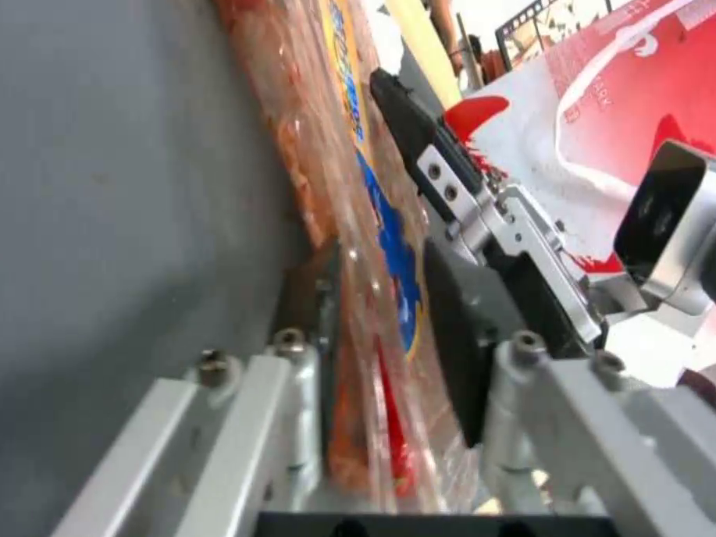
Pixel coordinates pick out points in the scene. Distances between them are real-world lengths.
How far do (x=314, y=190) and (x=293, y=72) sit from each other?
1.51 inches

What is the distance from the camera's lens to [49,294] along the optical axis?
8.5cm

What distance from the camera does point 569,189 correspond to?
1.102ft

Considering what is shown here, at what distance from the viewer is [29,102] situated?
93 mm

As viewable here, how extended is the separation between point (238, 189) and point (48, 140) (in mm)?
62

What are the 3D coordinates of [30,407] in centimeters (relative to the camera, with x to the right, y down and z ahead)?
(-6.8, 2.2, 7.7)

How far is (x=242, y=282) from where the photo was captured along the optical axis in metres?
0.136

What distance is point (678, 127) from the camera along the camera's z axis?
0.921ft

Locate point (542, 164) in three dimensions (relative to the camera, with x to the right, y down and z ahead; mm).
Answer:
(173, -73, 356)

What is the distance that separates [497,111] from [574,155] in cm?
10.0

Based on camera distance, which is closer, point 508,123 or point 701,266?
point 701,266

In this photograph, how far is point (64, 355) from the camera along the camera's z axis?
85mm

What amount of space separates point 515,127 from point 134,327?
0.378 metres

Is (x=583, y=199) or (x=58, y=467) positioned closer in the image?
(x=58, y=467)

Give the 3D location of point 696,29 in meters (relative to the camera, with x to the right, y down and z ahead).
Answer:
(0.251, -0.133, 0.284)

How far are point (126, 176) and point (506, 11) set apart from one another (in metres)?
2.198

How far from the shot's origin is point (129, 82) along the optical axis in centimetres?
11.8

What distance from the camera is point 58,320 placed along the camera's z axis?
0.281ft

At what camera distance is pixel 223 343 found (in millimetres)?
122

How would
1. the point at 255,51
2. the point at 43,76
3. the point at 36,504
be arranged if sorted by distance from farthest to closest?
the point at 255,51, the point at 43,76, the point at 36,504

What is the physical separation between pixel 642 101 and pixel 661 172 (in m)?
0.192

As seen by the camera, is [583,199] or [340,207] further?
[583,199]

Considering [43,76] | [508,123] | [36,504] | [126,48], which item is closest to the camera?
[36,504]
